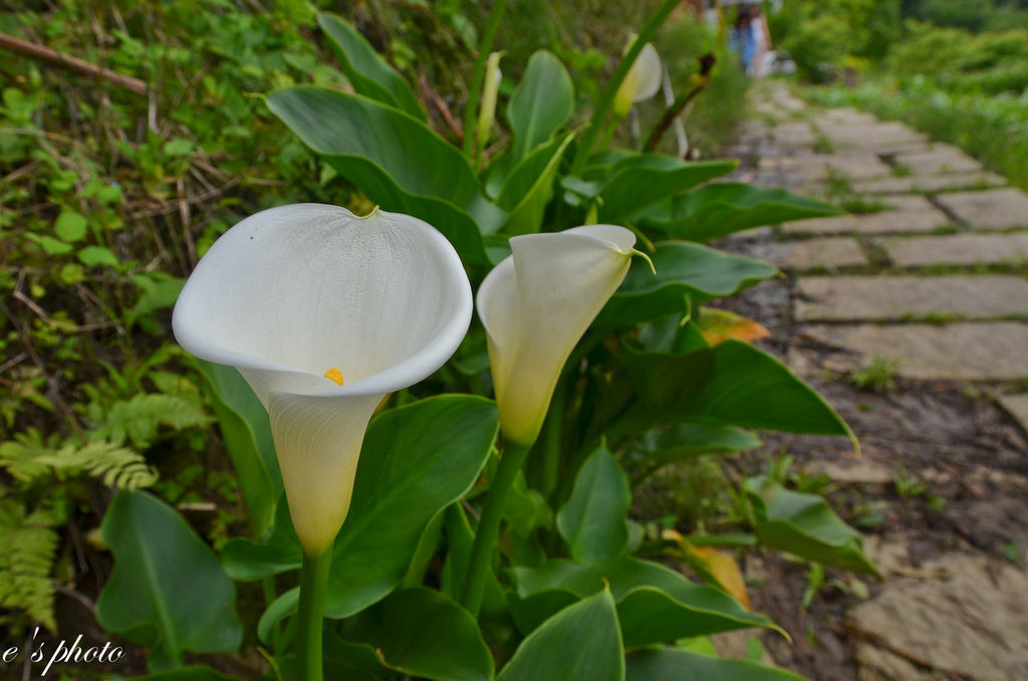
farther from viewpoint the calla lily bloom seen at <326, 333> vs the green stem seen at <491, 524> = green stem
farther from viewpoint the spot at pixel <366, 316> vs the large green leaf seen at <634, 599> = large green leaf seen at <634, 599>
farther from viewpoint the spot at pixel <386, 495> vs the spot at pixel <26, 336> = spot at pixel <26, 336>
point-to-point distance the calla lily bloom seen at <326, 333>–the large green leaf seen at <634, 599> (inches) = 9.3
depth to the spot at pixel <347, 119> (inches) = 22.1
